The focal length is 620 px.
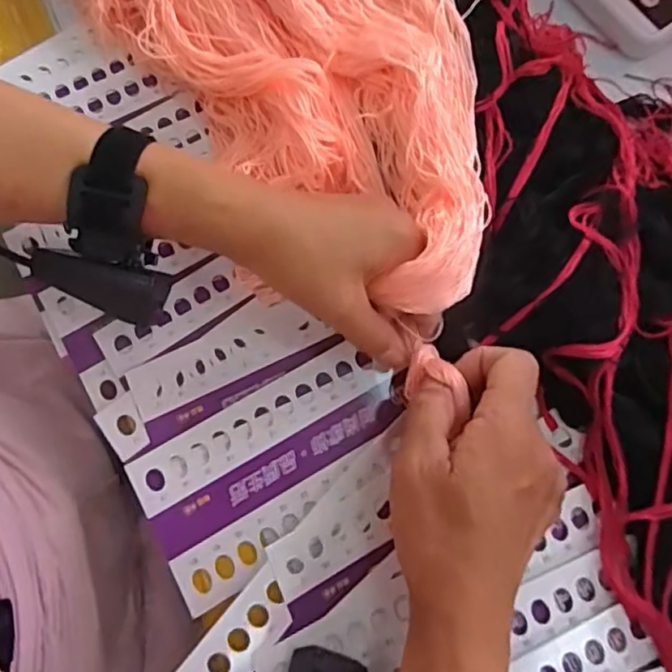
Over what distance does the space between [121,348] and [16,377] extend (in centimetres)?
11.8

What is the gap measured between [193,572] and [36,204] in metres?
0.21

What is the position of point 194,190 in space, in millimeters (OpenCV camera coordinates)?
(-70, -71, 281)

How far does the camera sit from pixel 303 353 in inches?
14.59

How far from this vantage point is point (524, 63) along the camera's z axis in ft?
1.24

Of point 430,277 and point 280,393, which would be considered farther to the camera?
point 280,393

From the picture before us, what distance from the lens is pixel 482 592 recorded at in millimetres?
290

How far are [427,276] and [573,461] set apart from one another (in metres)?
0.15

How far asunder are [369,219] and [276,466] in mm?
149

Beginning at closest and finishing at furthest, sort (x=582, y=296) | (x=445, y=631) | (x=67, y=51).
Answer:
(x=445, y=631) < (x=582, y=296) < (x=67, y=51)

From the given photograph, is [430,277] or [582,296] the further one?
[582,296]

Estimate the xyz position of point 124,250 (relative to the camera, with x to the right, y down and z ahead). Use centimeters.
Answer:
(-11.3, -4.8, 31.1)

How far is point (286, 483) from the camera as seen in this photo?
36.0cm

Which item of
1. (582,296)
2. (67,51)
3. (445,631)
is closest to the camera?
(445,631)

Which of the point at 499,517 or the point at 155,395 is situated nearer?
the point at 499,517

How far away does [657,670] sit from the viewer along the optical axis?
1.177 ft

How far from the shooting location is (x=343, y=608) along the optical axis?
1.129 ft

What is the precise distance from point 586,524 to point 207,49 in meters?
0.35

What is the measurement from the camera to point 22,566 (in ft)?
1.10

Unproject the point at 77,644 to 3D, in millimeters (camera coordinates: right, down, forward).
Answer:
(-145, 163, 364)

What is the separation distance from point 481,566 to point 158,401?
0.617 feet

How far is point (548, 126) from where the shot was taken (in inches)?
14.65

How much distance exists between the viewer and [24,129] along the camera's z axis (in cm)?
26.7
